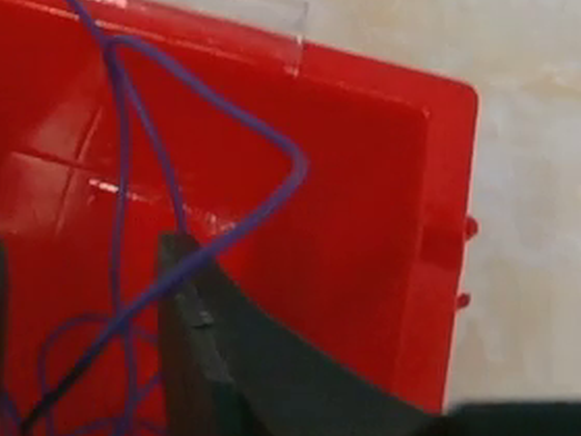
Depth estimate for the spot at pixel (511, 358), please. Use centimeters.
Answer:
About 25.0 centimeters from the camera.
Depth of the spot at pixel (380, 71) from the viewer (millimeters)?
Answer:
Maybe 179 millimeters.
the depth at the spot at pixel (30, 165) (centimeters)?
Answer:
Estimated at 23.3 centimeters.
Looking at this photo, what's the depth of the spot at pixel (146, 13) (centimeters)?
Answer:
It's 17.2 centimeters away.
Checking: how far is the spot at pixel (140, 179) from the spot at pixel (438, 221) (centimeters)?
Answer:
Estimated: 8.9 centimeters.
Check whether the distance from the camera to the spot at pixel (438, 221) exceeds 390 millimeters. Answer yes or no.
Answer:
no
